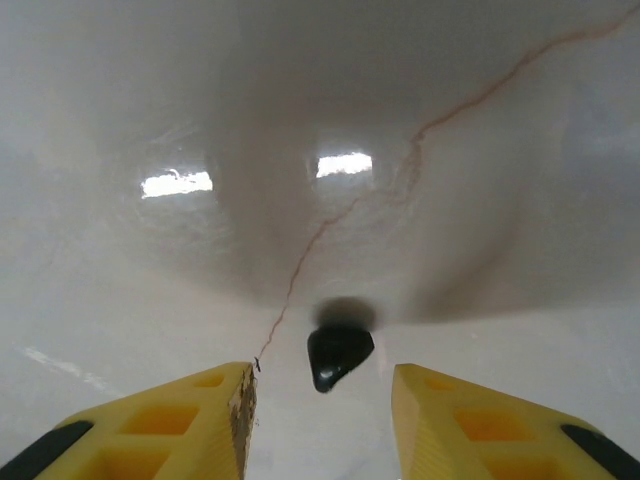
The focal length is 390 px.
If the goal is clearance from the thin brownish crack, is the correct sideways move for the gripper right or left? Left.
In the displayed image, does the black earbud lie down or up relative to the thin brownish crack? Down.
